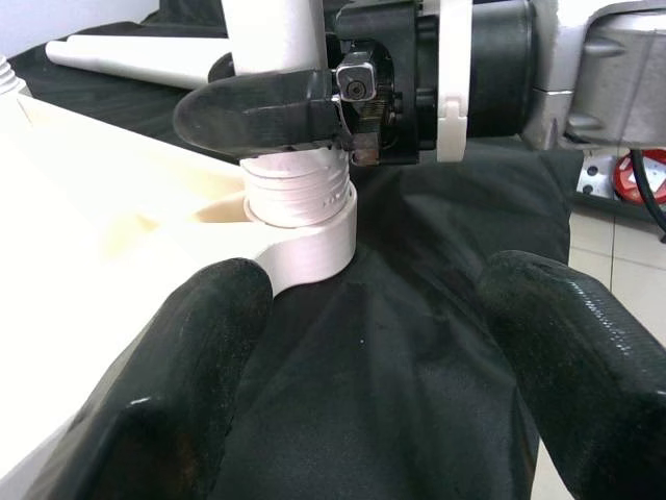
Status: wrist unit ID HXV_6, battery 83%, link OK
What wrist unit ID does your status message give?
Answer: HXV_6
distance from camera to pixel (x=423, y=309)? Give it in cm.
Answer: Roughly 20.7 cm.
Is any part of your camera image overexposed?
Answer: Yes, the white surface on the left is so bright that its detail is washed out.
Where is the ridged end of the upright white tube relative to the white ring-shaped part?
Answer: The ridged end of the tube sits at the top of the white ring-shaped part.
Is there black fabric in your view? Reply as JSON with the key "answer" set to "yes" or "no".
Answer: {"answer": "yes"}
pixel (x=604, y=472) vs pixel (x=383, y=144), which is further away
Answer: Pixel (x=383, y=144) is further away.
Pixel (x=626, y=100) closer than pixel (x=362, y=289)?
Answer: Yep
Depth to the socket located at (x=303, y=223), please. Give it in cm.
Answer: It's about 19.8 cm away.
